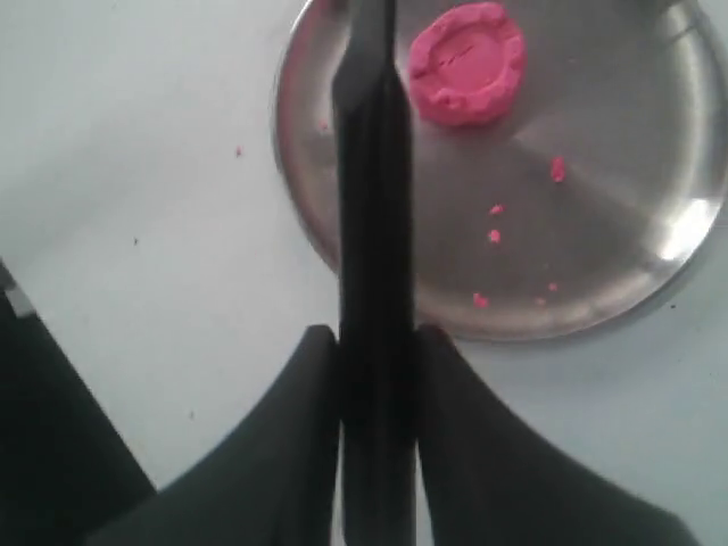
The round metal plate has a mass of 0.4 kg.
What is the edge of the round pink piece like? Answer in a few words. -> Bumpy and scalloped
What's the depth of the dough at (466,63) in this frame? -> In this image, the depth of the dough at (466,63) is roughly 318 mm.
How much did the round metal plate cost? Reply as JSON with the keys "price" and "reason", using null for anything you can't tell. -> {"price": null, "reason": "The price can't be told from the photo."}
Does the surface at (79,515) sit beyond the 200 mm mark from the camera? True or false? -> True.
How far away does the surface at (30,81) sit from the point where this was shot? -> Along the camera's viewing axis, the surface at (30,81) is 368 mm out.
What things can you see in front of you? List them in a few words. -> Pink dough, crumbs, metal plate, long black utensil, white surface
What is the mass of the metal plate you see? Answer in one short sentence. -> The metal plate has a mass of 0.4 kg.
